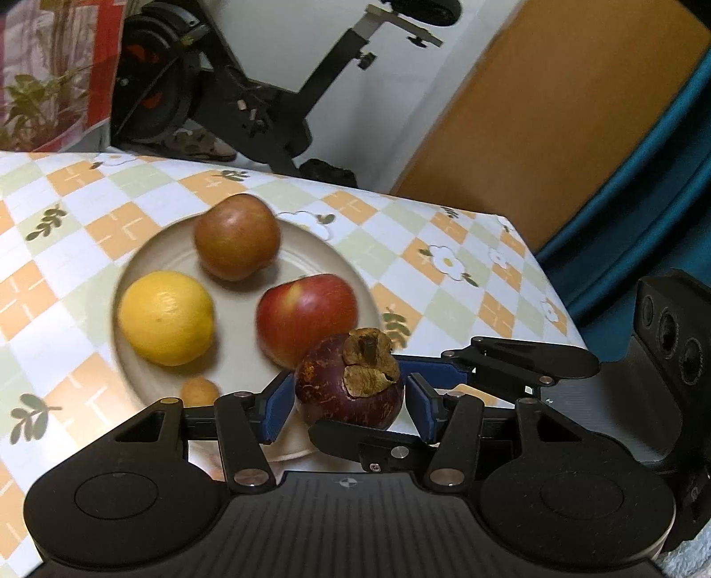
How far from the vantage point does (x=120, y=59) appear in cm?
62.5

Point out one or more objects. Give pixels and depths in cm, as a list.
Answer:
- small tan fruit [200,391]: 16.5 cm
- mangosteen [349,382]: 14.3 cm
- brown round fruit [237,235]: 20.4 cm
- lemon [165,318]: 15.4 cm
- worktop [444,289]: 35.3 cm
- apple [307,318]: 18.8 cm

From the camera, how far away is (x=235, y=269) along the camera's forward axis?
215 millimetres

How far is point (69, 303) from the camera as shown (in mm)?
174

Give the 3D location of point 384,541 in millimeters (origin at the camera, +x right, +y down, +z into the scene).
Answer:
(6, 37, 41)

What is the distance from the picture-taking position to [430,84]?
89.3 cm

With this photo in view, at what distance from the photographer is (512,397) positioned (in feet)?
0.533

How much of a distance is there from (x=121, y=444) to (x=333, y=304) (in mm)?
144

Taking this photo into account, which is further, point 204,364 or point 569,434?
point 204,364

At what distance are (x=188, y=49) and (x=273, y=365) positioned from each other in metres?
0.924

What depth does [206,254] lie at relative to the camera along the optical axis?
8.15 inches

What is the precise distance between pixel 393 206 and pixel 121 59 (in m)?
0.995

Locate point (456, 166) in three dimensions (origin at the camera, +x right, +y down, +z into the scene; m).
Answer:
(0.185, -0.230, 0.519)

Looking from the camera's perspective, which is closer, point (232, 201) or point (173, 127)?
point (232, 201)

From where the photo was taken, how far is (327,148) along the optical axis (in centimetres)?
112.5

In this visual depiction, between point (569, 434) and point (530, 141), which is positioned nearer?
point (569, 434)

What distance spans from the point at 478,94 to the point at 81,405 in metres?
0.594

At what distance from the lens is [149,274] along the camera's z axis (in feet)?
0.534
